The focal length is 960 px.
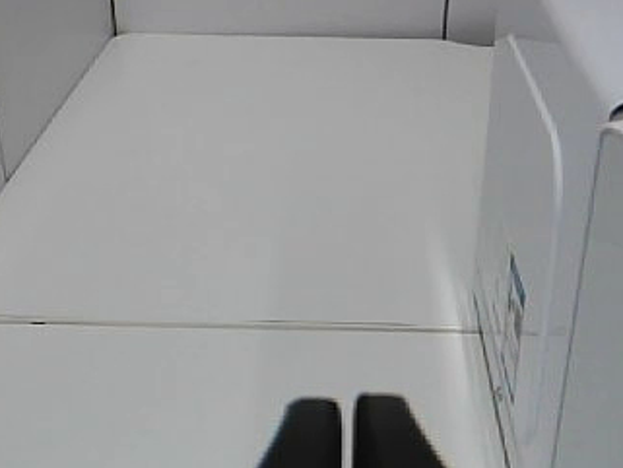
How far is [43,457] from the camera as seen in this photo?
42.4cm

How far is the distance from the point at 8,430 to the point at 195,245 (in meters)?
0.165

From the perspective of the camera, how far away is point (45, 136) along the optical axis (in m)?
0.700

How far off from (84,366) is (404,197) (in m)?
0.232

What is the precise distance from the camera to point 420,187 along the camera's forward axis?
619 millimetres

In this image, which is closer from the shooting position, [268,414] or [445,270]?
[268,414]

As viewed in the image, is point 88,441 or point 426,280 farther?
point 426,280

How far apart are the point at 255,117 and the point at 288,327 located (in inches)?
10.20

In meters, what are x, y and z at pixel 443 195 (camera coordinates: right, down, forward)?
(0.084, -0.025, 0.608)

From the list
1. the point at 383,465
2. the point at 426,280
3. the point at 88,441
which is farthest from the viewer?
the point at 426,280

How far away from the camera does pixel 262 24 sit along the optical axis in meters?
0.861

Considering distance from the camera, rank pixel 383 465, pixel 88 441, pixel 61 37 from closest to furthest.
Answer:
pixel 383 465 < pixel 88 441 < pixel 61 37

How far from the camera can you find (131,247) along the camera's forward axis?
56.7 cm

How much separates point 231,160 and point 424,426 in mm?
288

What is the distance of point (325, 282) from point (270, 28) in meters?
0.399

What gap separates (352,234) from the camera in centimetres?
57.0

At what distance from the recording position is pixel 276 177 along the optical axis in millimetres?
635

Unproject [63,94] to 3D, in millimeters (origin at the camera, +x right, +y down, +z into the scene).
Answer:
(-191, -108, 743)

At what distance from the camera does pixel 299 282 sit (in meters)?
0.529

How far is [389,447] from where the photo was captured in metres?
0.102

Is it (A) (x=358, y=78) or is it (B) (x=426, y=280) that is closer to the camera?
(B) (x=426, y=280)

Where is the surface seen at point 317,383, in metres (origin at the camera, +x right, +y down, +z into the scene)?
(0.003, 0.071, 0.457)

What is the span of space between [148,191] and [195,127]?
0.321ft
